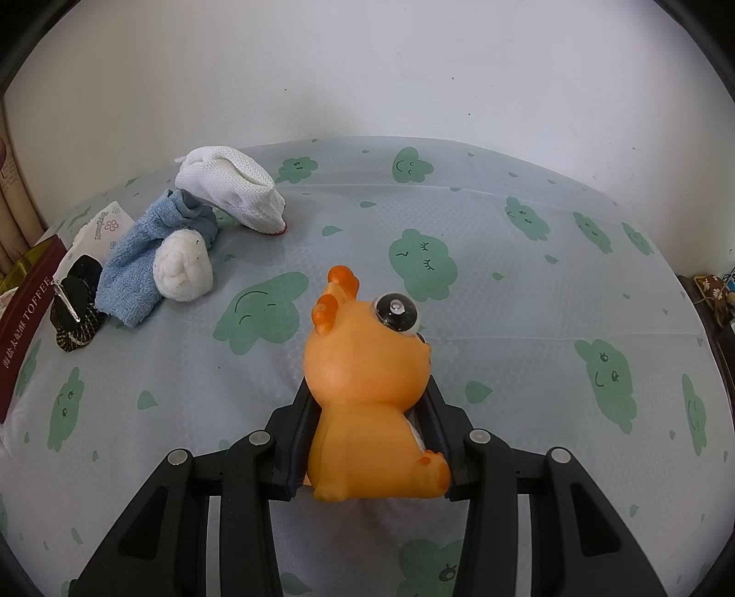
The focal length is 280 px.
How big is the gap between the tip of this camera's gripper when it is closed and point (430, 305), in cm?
5.7

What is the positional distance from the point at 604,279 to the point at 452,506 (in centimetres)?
20.5

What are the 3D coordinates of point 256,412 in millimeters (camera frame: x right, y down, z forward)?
(-49, 45, 113)

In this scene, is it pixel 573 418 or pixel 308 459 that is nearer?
pixel 308 459

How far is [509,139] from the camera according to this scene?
10.71 inches

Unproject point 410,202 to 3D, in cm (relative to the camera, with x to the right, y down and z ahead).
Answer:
(3.8, -9.0, 22.0)

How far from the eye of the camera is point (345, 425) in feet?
0.241

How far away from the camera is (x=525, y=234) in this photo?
0.196 metres

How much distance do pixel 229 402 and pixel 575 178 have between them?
1.492ft

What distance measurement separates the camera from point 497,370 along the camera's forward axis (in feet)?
0.407

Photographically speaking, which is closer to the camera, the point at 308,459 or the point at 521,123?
the point at 308,459

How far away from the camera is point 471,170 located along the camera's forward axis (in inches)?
10.25

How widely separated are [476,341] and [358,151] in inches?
10.21

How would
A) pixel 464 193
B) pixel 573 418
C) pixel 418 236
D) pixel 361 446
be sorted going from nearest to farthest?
1. pixel 361 446
2. pixel 573 418
3. pixel 418 236
4. pixel 464 193

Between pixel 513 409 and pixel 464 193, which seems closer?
pixel 513 409

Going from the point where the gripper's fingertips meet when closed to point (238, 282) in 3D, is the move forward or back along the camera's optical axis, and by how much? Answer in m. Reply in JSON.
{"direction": "forward", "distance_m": 0.037}

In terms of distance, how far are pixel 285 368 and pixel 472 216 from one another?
18.1 centimetres

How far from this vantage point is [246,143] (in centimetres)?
32.2

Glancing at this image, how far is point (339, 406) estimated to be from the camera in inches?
3.08

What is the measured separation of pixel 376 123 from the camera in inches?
11.46

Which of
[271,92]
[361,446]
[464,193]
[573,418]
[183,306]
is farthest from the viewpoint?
[271,92]

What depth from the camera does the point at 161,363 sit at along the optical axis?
0.129 m

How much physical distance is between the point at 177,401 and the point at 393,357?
0.373ft

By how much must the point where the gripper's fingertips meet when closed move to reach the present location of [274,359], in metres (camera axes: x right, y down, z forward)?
(-0.045, -0.013, 0.002)

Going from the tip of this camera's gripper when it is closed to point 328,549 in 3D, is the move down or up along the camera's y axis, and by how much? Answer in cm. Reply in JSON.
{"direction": "down", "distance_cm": 5.3}

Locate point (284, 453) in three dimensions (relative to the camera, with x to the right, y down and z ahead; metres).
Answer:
(-0.023, 0.040, 0.070)

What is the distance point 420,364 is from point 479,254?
125 mm
